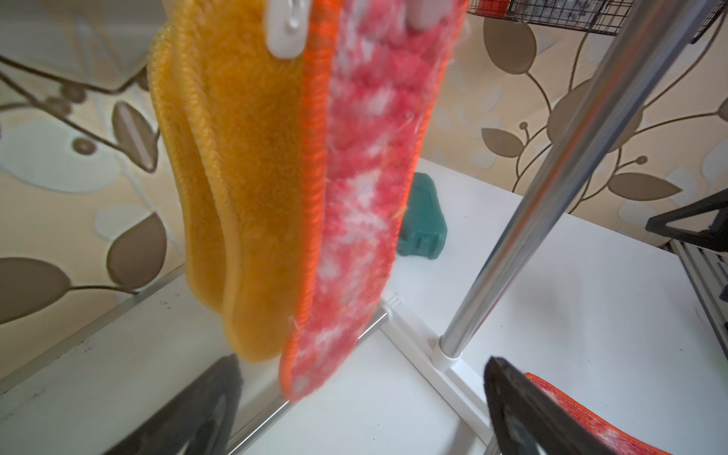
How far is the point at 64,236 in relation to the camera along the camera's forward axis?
27.1cm

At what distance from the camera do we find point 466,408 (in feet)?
0.863

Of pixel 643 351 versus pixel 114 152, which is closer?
pixel 114 152

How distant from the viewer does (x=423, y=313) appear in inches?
14.11

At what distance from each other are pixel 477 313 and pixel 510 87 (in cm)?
57.5

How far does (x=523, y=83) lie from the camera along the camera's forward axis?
0.568m

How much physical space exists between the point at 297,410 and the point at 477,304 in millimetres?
207

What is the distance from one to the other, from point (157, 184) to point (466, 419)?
17.85 inches

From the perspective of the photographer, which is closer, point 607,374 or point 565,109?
point 607,374

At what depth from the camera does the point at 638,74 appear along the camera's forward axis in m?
0.106

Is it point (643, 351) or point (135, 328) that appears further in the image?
point (643, 351)

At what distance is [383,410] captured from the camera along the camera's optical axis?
10.62 inches

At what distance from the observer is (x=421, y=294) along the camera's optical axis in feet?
1.254

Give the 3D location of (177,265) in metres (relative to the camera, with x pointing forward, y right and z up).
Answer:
(0.387, -0.285, -0.055)

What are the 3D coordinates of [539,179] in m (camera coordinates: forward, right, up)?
(0.145, 0.101, 0.025)

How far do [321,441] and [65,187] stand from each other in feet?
1.163

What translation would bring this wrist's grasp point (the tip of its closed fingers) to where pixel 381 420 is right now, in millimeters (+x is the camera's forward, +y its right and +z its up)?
(168, 18, -138)

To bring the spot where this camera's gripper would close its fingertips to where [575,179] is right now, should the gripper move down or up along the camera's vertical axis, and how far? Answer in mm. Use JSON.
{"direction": "up", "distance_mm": 74}

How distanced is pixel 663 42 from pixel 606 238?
0.580 meters

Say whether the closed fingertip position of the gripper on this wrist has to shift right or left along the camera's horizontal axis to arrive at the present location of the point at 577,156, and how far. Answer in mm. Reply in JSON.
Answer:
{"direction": "right", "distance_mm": 108}

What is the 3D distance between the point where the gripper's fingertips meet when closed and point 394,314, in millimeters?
223

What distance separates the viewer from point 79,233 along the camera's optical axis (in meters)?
0.281

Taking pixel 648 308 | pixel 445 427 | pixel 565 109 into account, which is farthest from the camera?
pixel 565 109

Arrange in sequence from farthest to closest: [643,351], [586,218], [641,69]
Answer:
[586,218]
[643,351]
[641,69]

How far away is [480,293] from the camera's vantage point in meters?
0.203

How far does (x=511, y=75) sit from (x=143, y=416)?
80.6cm

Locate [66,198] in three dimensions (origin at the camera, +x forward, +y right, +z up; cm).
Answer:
(26.4, -31.0, 2.8)
